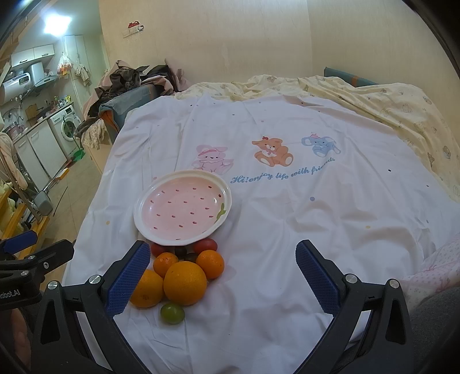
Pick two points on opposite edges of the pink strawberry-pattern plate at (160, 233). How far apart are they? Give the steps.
Physical size ~ 19.7 cm
Opposite edges: (135, 225), (230, 189)
Size in the image = sqrt((230 - 135)**2 + (225 - 189)**2) = 102 px
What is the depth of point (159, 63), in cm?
124.1
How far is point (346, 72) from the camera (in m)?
0.889
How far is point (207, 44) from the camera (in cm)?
121.4
